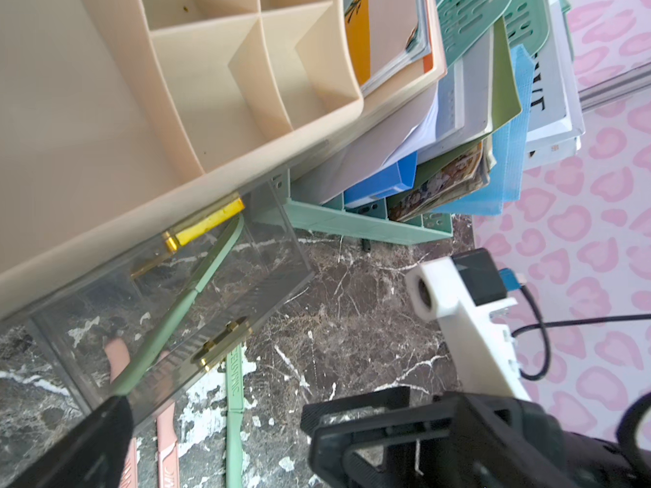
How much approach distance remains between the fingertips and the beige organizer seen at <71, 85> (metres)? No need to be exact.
about 0.08 m
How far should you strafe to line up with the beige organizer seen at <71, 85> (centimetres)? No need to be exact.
left 9 cm
